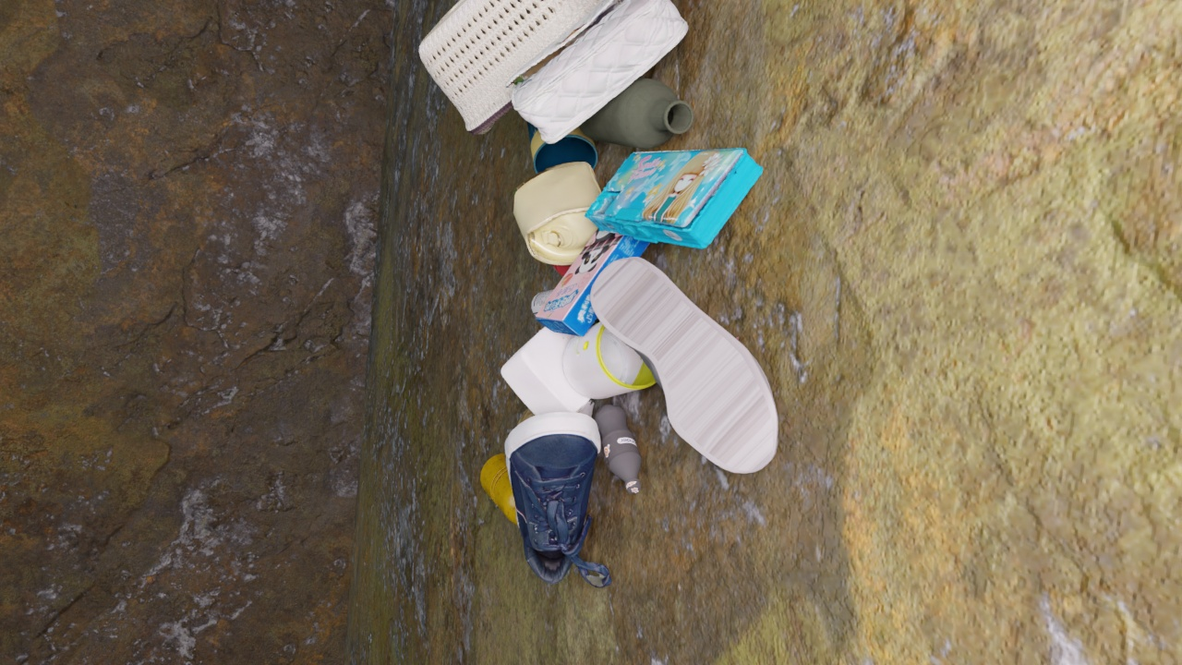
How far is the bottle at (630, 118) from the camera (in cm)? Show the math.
Edge pixels: (596, 141), (667, 85)
Physical size ≈ 9.6 cm
Size in the image = sqrt((667 - 596)^2 + (141 - 85)^2) = 90 px
Focal length ≈ 850 px
Distance from the camera = focal length * physical size / size in the image = 850 * 9.6 / 90 = 90.7 cm
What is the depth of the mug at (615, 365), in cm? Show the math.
Edge pixels: (597, 323), (636, 390)
Physical size ≈ 8.3 cm
Size in the image = sqrt((636 - 597)^2 + (390 - 323)^2) = 78 px
Distance from the camera = focal length * physical size / size in the image = 850 * 8.3 / 78 = 90.4 cm
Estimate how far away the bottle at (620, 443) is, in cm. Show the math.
Edge pixels: (605, 404), (634, 493)
Physical size ≈ 10.3 cm
Size in the image = sqrt((634 - 605)^2 + (493 - 404)^2) = 94 px
Distance from the camera = focal length * physical size / size in the image = 850 * 10.3 / 94 = 93.1 cm
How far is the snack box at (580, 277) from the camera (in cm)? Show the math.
Edge pixels: (630, 237), (549, 329)
Physical size ≈ 13.4 cm
Size in the image = sqrt((630 - 549)^2 + (329 - 237)^2) = 123 px
Distance from the camera = focal length * physical size / size in the image = 850 * 13.4 / 123 = 92.6 cm
